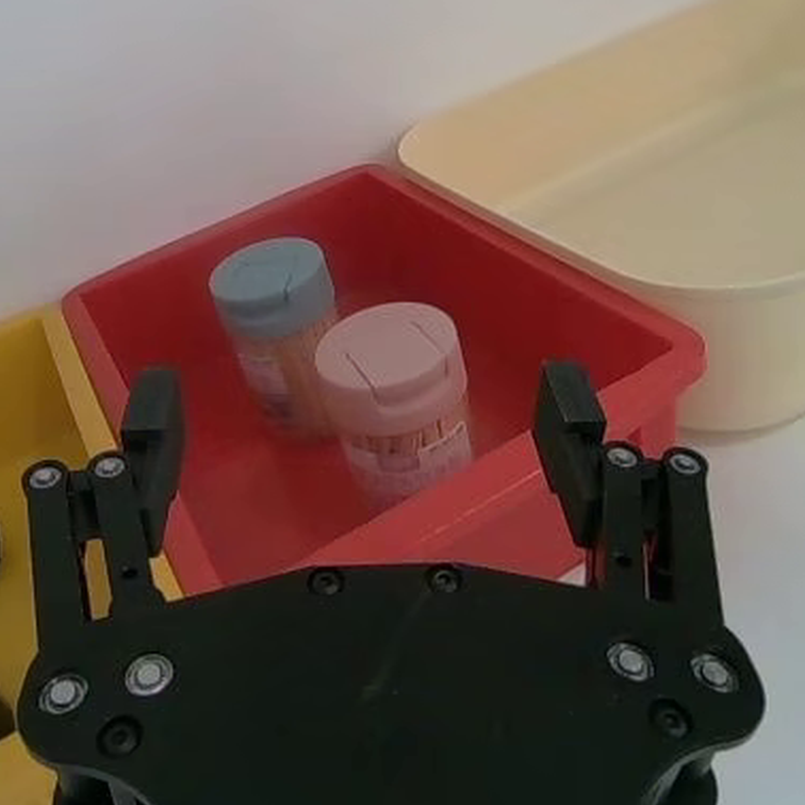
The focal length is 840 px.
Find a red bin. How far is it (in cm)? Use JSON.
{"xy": [639, 354], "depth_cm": 26.8}
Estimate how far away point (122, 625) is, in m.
0.111
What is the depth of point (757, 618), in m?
0.249
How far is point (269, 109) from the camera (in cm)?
43.8
